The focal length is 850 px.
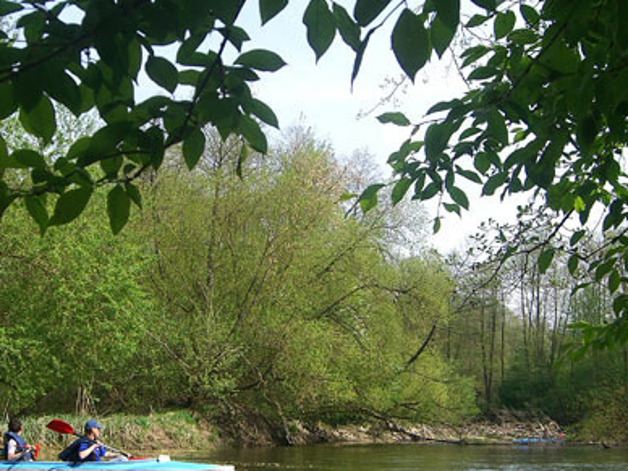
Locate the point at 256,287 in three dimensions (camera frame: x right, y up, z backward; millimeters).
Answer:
(-1656, -1492, -24461)

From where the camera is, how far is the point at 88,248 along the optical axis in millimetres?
17542

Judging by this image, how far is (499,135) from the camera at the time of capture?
242 cm

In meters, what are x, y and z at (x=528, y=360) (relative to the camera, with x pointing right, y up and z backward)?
(10.65, -6.22, -43.05)

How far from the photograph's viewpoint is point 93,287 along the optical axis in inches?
694

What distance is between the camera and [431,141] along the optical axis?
2.24 m

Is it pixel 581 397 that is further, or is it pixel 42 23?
pixel 581 397

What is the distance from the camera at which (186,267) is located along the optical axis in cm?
2454

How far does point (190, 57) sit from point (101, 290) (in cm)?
1623

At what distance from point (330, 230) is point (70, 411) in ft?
30.3

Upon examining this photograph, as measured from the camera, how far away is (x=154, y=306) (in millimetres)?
22662

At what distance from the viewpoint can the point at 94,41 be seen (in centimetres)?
156

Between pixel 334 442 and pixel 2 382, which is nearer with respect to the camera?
pixel 2 382

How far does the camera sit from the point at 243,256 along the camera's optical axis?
24.6 meters

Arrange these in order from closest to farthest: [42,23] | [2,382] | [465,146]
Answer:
[42,23] < [465,146] < [2,382]

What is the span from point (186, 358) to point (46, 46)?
21783 mm

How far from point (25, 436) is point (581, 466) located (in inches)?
492

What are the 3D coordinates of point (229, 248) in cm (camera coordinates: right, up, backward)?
(-246, -38, -2461)

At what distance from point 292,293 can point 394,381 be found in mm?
4868

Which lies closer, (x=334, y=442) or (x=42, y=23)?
(x=42, y=23)

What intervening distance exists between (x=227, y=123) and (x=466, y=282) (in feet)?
12.2

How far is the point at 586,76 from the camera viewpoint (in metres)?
2.02

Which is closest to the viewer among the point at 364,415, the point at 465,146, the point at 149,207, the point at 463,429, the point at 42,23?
the point at 42,23
